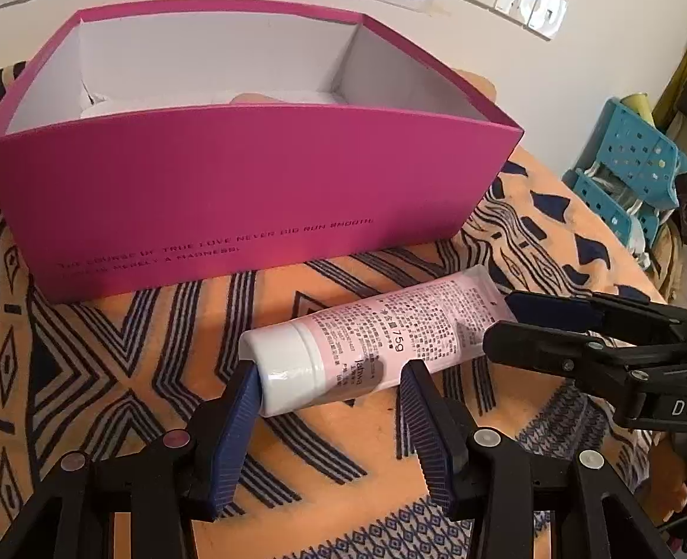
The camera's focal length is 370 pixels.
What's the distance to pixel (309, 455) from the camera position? 14.8 cm
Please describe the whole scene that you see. A pale pink tube with a white cap lies on a patterned orange cloth, in front of an open magenta box with a white inside. Black gripper fingers reach in from the bottom, and another black gripper reaches in from the right. Behind them are a pale wall and some blue plastic baskets.
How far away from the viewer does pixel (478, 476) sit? 6.9 cm
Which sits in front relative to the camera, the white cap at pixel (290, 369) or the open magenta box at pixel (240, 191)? The white cap
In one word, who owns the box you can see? Unknown
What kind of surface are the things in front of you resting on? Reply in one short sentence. They are resting on an orange cloth with dark geometric patterns.
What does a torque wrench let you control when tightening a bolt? How much twisting force is applied
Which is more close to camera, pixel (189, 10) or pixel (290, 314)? Pixel (290, 314)
